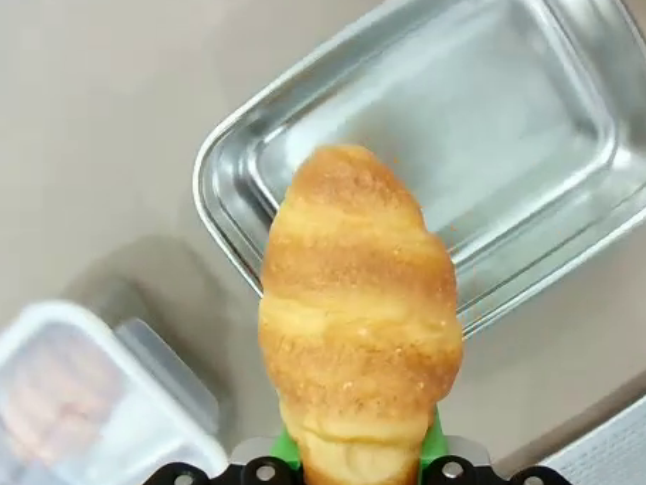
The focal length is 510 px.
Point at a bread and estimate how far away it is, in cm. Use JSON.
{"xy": [360, 325], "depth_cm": 10.4}
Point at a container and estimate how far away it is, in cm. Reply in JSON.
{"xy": [64, 424], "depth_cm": 25.3}
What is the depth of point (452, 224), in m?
0.246
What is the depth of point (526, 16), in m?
0.208
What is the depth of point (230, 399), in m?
0.286
